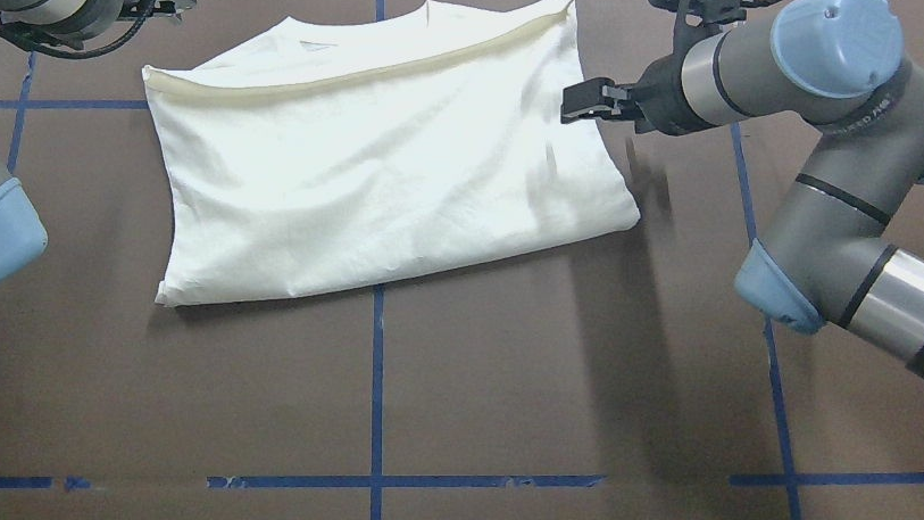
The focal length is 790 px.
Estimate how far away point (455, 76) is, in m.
0.898
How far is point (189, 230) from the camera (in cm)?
82.3
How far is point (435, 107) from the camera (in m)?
0.889
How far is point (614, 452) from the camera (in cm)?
76.7
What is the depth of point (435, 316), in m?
0.815
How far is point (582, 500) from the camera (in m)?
0.754
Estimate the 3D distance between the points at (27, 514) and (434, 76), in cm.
60.0
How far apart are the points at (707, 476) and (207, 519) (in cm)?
47.7
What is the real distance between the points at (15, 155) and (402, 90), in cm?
43.2
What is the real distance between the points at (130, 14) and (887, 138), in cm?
59.5
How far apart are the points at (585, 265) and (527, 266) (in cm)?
6.0
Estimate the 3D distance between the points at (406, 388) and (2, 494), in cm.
39.4
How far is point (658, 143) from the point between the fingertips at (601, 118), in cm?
8.7
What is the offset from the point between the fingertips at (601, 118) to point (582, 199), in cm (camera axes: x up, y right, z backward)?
-8.6, -2.5, 1.8
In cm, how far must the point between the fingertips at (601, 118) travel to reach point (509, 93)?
10.4
